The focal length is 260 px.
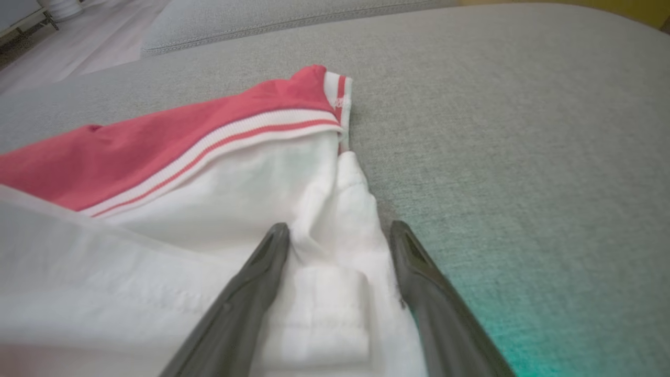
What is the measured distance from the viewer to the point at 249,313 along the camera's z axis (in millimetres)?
72

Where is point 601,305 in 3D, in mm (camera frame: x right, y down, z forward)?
(85, 30, 78)

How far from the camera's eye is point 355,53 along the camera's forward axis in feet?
0.606

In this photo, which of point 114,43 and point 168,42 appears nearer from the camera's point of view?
point 168,42

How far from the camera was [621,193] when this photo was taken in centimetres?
9.9

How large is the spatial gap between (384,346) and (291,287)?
0.035 m

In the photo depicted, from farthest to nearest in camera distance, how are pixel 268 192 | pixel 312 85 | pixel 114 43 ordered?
pixel 114 43, pixel 312 85, pixel 268 192

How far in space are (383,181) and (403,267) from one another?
0.042 meters

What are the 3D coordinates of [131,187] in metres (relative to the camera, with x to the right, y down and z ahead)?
(-0.085, -0.009, 0.105)

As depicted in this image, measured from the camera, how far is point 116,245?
91 millimetres

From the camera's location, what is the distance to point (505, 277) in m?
0.086

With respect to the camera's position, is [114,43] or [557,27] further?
[114,43]

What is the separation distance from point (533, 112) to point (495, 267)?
0.307 feet

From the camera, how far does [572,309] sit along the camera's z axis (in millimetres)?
79

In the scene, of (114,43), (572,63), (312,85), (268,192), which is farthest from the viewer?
(114,43)

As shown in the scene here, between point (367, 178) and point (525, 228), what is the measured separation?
63 millimetres

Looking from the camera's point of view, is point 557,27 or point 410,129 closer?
point 410,129

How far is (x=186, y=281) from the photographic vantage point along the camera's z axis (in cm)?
8.9

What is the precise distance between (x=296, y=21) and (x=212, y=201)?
39.5 cm

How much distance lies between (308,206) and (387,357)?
5.8cm

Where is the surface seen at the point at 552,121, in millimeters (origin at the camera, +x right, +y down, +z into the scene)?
(108, -44, 125)

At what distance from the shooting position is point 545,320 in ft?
0.255

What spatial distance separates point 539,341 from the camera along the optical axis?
75 mm
